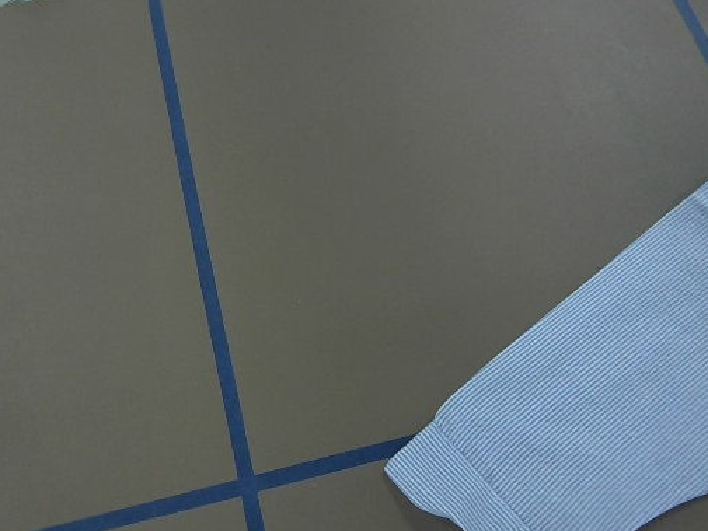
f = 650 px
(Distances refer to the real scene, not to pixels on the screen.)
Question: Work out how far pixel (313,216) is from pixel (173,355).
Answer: 13 cm

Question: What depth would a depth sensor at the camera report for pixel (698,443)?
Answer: 41 cm

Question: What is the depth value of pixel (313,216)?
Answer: 46 cm

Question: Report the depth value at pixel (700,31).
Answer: 51 cm

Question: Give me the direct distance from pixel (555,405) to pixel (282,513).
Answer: 18 cm

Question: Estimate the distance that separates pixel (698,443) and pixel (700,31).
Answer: 31 cm

